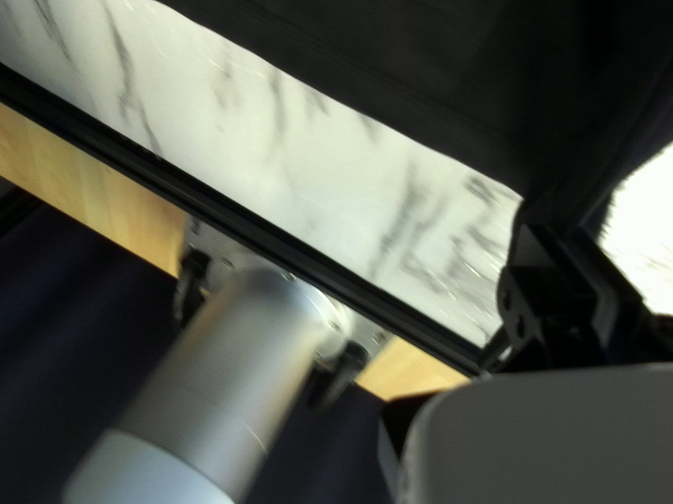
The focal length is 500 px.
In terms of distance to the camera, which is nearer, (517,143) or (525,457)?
(525,457)

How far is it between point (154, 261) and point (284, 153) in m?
0.238

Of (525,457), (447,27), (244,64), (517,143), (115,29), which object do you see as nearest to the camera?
(525,457)

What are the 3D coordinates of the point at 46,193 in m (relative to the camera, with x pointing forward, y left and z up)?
(0.479, 0.272, 0.054)

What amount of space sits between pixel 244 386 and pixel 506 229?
0.627 feet

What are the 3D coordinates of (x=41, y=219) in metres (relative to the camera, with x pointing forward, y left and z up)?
(0.724, 0.419, 0.046)

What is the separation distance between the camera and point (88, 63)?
323mm

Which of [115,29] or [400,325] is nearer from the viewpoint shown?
[115,29]

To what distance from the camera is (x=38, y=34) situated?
0.323 metres

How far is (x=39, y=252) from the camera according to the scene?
2.292ft

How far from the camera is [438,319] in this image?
1.163 feet

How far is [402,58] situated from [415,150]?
0.050 metres

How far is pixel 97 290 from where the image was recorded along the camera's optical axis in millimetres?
692

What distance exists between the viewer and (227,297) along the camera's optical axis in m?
0.386

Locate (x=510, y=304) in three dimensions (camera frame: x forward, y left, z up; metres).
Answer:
(0.137, -0.048, -0.015)

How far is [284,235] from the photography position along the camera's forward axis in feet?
1.186

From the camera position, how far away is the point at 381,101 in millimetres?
250

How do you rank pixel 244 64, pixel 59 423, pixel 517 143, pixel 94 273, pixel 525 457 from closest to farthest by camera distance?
pixel 525 457 → pixel 517 143 → pixel 244 64 → pixel 59 423 → pixel 94 273

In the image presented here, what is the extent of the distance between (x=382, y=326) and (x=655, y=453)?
30.1 cm

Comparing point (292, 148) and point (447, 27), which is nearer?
point (447, 27)

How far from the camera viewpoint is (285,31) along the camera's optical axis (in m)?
0.246

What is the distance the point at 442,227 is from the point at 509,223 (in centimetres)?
3.9

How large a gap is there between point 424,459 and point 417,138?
20.9cm
